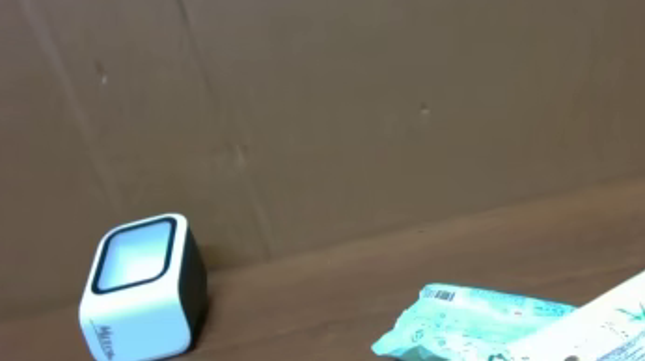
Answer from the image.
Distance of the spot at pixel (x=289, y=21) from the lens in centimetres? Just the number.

57.9

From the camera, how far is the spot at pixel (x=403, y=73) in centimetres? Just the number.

58.3

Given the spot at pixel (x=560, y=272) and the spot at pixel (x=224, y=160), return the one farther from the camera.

spot at pixel (x=224, y=160)

